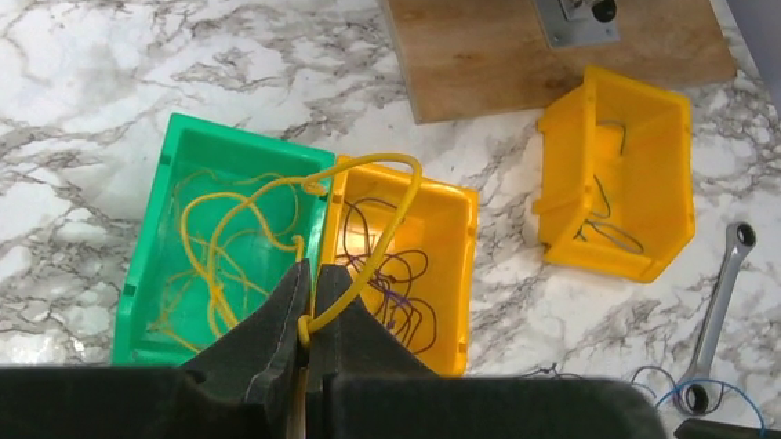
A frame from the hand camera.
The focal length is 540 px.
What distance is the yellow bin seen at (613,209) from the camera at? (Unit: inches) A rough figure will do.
~22 inches
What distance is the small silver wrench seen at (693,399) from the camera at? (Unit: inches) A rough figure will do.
~21 inches
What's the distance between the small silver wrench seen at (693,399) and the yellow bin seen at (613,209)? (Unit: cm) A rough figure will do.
~20 centimetres
